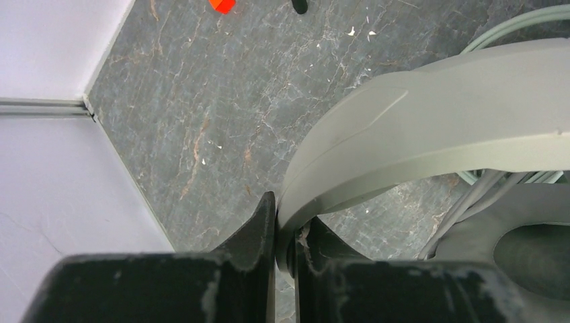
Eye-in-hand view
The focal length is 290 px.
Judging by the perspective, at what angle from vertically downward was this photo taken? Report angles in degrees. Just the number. 30
